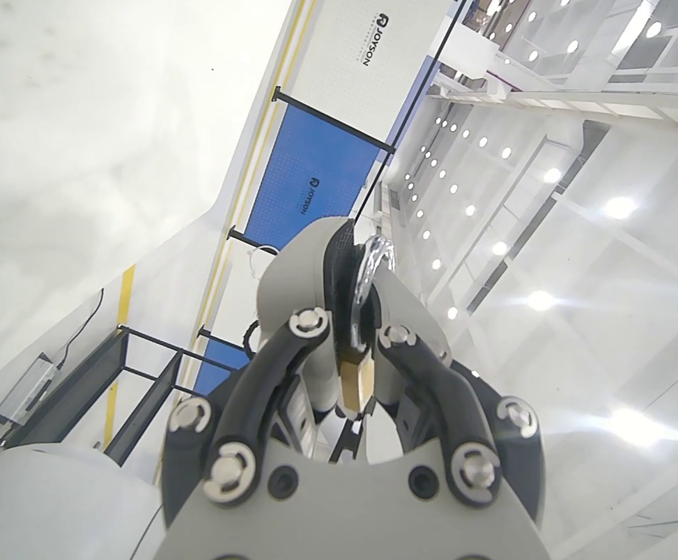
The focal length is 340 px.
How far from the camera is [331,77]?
2749 mm

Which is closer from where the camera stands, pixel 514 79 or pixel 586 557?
pixel 586 557

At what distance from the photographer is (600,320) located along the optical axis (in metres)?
6.49

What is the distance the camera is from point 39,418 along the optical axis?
1.60m

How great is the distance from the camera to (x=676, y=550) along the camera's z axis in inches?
167.52

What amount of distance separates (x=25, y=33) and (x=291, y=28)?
3032 mm

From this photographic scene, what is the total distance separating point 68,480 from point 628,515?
7.76m

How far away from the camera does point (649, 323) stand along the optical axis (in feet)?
18.43

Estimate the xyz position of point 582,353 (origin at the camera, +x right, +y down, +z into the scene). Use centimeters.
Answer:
(505.9, 156.5, 663.0)

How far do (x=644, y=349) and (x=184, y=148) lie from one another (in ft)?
25.80

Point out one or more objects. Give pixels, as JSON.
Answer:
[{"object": "lock", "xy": [353, 380]}]

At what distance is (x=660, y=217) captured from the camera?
580.2 cm

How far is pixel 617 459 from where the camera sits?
5.53 meters

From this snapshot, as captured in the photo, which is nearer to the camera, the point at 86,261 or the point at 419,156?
the point at 86,261

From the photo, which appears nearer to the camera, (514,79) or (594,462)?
(594,462)

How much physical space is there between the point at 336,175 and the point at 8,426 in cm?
279.7

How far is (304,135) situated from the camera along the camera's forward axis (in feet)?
10.07

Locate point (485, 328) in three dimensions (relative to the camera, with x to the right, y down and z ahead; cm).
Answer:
(413.5, 136.9, 927.9)
